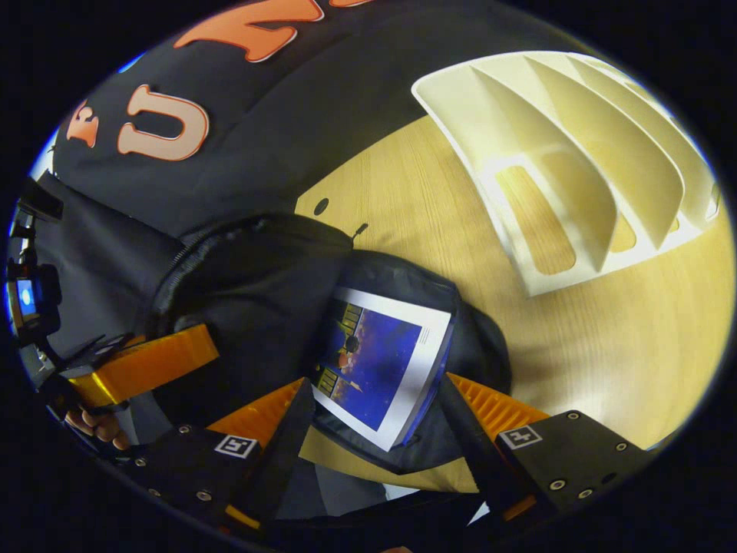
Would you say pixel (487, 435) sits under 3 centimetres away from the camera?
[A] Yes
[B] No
B
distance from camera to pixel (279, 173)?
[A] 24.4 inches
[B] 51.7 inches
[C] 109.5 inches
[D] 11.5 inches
A
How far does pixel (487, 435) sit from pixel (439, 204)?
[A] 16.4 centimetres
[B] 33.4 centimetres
B
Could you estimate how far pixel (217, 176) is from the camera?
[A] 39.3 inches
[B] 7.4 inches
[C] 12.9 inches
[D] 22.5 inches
D
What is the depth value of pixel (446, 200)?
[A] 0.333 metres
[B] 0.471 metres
A
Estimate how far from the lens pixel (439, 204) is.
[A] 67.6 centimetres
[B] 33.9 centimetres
B
